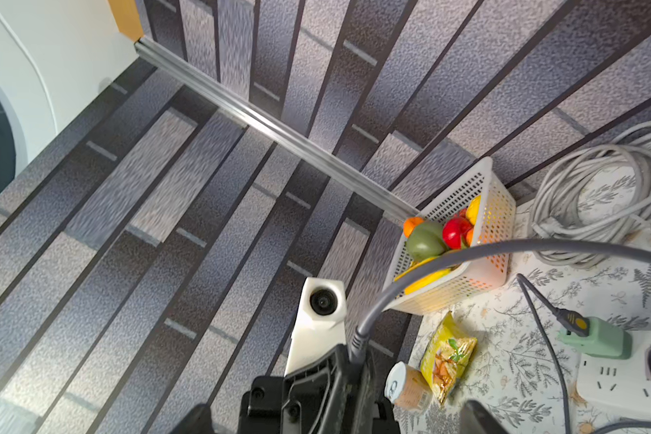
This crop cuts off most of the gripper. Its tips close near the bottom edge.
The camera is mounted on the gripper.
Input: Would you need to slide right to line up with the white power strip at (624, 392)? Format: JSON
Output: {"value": true}
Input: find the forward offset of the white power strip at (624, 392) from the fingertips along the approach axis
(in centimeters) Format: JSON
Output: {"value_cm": 15.8}
